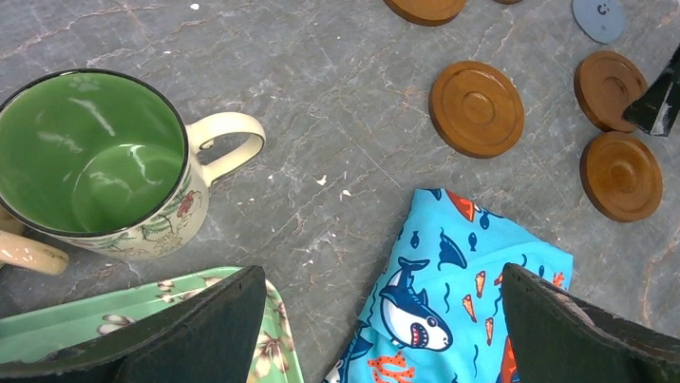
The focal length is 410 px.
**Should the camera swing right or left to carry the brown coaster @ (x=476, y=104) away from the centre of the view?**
left

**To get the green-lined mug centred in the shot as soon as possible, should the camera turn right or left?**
left

